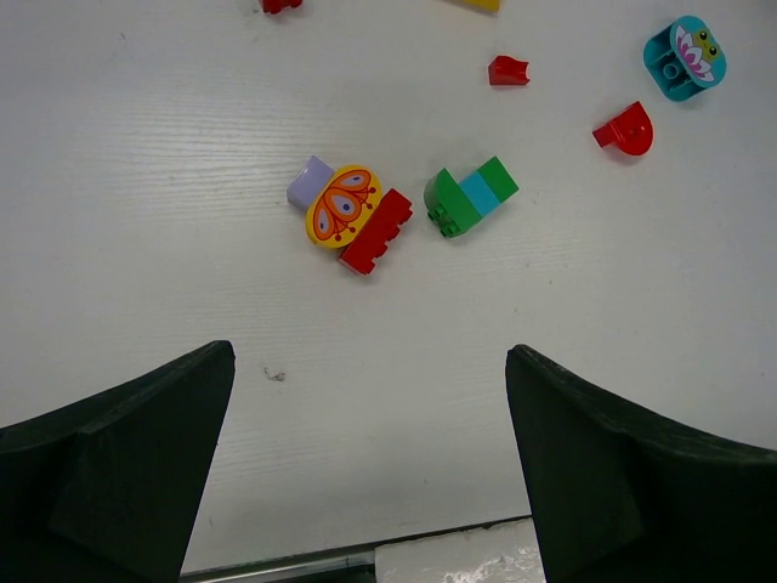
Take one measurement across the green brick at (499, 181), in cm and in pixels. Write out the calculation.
Actual size: about 3.0 cm
Edge pixels: (486, 163), (510, 195)
Apparent size = sqrt((510 - 486)^2 + (195 - 163)^2) = 40 px
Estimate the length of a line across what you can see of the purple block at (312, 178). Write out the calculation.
Actual size: about 3.5 cm
Edge pixels: (294, 204), (324, 163)
Apparent size = sqrt((324 - 294)^2 + (204 - 163)^2) = 51 px
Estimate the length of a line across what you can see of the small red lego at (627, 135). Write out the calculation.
Actual size: about 3.8 cm
Edge pixels: (615, 118), (641, 154)
Apparent size = sqrt((641 - 615)^2 + (154 - 118)^2) = 44 px
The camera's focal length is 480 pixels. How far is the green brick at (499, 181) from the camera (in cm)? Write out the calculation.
Depth = focal length * actual size / apparent size = 480 * 3.0 / 40 = 36.0 cm
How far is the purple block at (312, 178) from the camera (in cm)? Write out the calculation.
Depth = focal length * actual size / apparent size = 480 * 3.5 / 51 = 32.9 cm
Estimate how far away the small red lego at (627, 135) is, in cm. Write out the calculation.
Depth = focal length * actual size / apparent size = 480 * 3.8 / 44 = 41.5 cm
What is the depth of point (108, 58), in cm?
33.0
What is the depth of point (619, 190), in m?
0.405
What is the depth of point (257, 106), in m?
0.349
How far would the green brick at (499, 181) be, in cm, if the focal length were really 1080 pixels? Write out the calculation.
Depth = focal length * actual size / apparent size = 1080 * 3.0 / 40 = 81.0 cm
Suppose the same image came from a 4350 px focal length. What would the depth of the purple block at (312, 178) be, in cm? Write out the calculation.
Depth = focal length * actual size / apparent size = 4350 * 3.5 / 51 = 298.5 cm
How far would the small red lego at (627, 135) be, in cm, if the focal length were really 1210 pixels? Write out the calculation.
Depth = focal length * actual size / apparent size = 1210 * 3.8 / 44 = 104.5 cm
